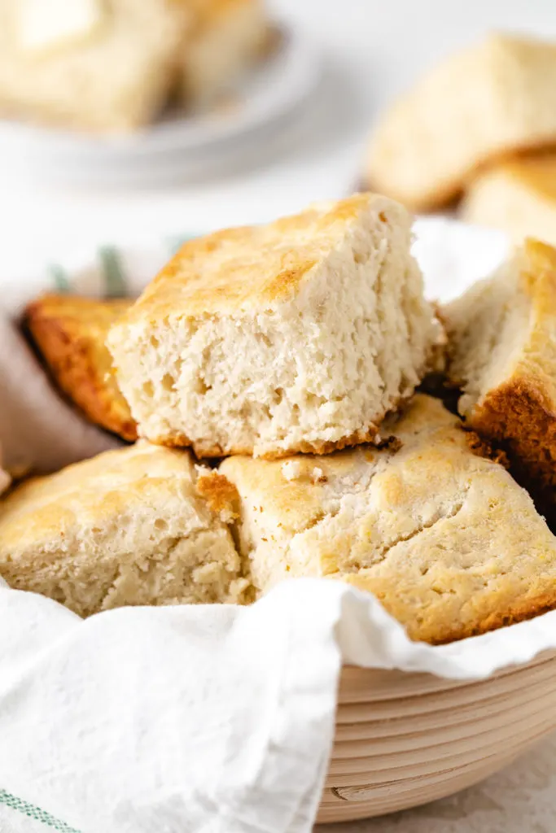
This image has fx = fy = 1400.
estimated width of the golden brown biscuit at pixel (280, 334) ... 5.7 cm
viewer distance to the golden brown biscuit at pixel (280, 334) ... 32.0 cm
